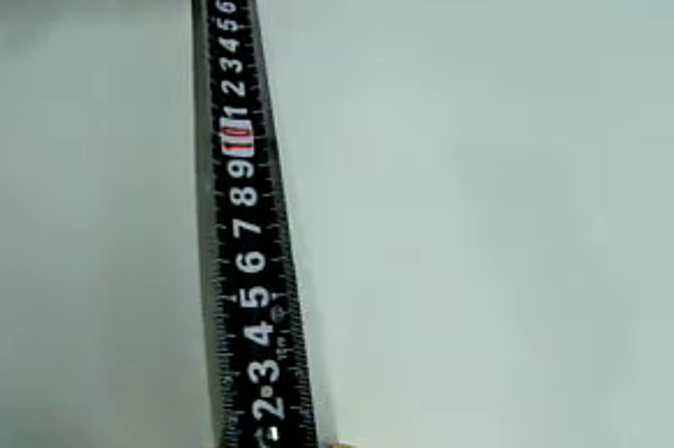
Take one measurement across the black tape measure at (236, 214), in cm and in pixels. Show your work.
Physical span ≈ 2.3 cm
Endpoints: (202, 219), (285, 209)
Span in the image = √((285 − 202)² + (219 − 209)²) = 84 px
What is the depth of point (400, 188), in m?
0.153
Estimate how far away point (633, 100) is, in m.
0.165
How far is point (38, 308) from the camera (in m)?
0.141
